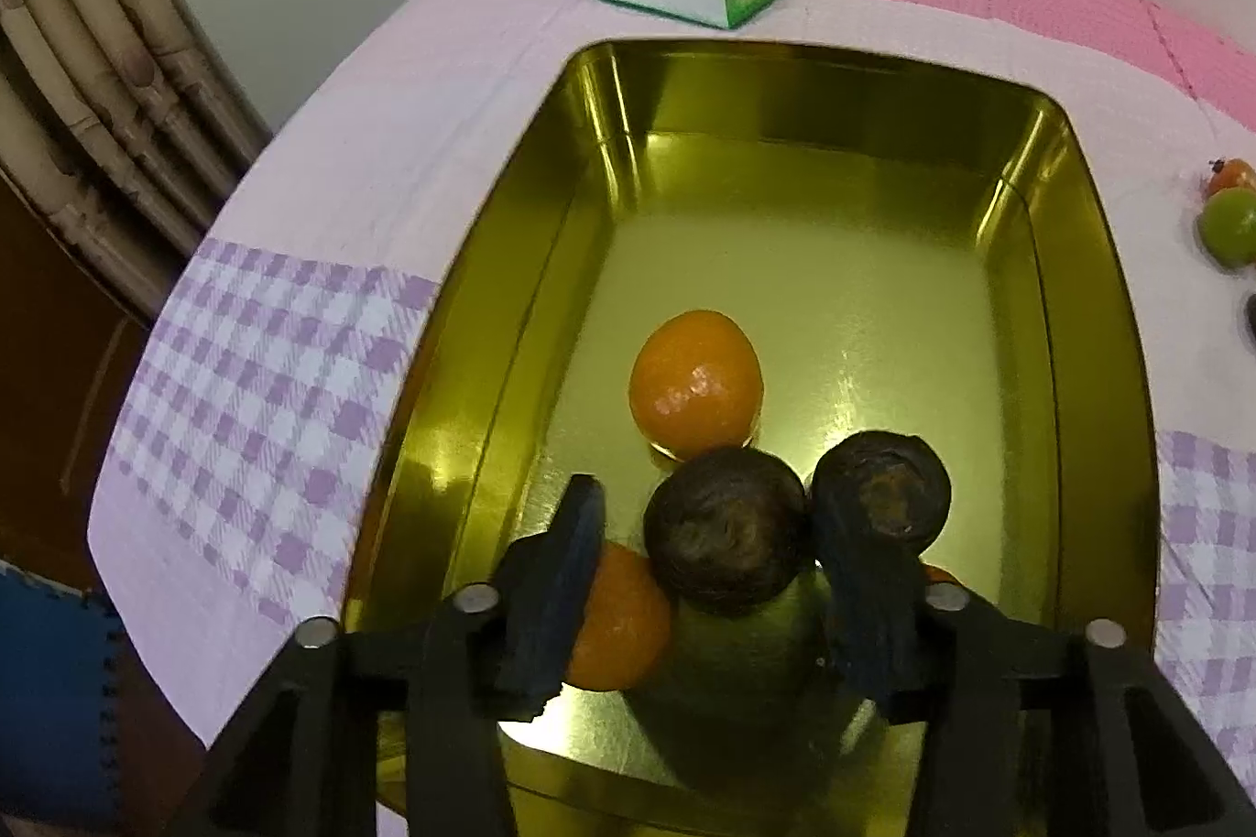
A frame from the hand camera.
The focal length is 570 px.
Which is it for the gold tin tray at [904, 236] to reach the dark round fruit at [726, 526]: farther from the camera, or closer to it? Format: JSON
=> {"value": "closer"}
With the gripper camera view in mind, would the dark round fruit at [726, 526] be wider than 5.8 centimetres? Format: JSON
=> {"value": false}
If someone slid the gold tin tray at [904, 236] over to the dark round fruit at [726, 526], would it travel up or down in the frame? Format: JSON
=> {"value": "down"}
